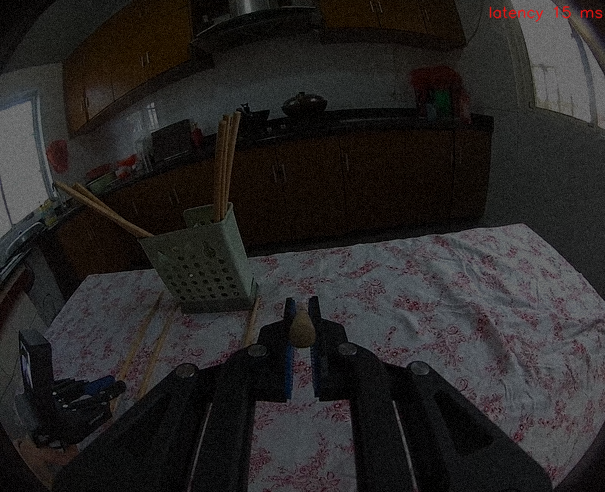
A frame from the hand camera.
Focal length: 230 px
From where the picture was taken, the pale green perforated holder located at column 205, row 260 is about 274 millimeters away.
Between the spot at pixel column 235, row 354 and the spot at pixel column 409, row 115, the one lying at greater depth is the spot at pixel column 409, row 115.
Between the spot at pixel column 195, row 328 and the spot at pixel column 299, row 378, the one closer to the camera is the spot at pixel column 299, row 378.
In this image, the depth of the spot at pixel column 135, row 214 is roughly 1479 millimeters.
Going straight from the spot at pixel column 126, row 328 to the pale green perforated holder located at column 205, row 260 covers 228 millimeters.
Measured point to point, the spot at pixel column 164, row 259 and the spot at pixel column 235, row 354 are 253 millimeters apart.
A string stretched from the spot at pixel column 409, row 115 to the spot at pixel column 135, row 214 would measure 2370 millimeters.
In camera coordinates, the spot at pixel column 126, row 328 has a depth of 303 millimeters.
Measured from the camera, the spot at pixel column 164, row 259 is 271 millimeters away.
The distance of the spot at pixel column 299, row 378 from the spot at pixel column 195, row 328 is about 173 millimeters.
